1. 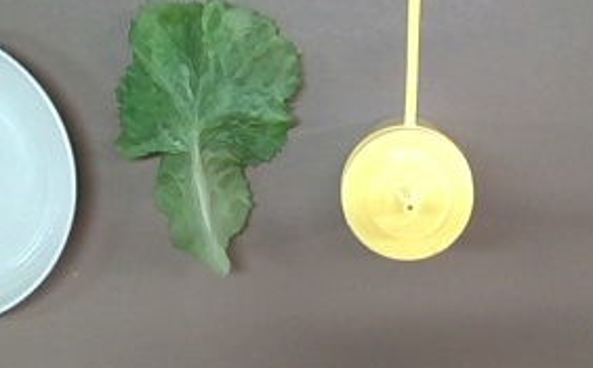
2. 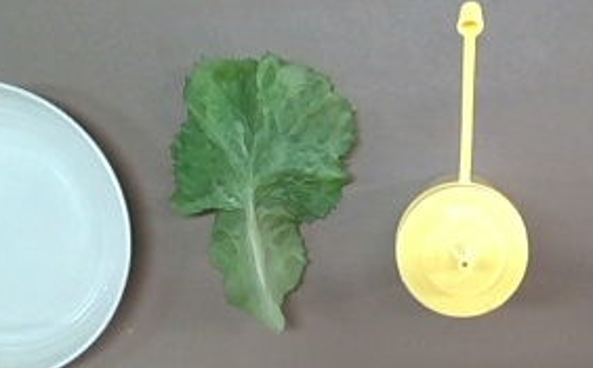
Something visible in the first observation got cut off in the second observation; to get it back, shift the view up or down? down
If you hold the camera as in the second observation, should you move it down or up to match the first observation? down
